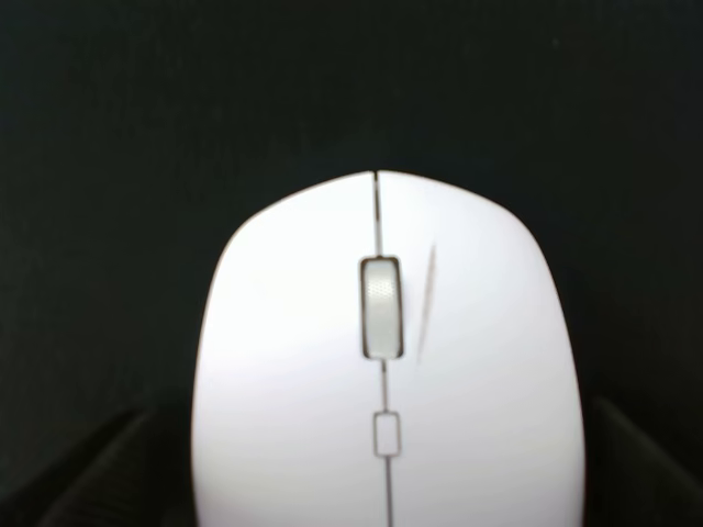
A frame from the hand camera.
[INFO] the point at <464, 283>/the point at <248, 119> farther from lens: the point at <248, 119>
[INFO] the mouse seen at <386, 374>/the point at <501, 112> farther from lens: the point at <501, 112>
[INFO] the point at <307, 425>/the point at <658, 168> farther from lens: the point at <658, 168>
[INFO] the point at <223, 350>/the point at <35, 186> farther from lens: the point at <35, 186>
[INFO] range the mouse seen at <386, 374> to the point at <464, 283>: 0.02 meters
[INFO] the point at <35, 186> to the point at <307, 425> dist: 0.07 meters
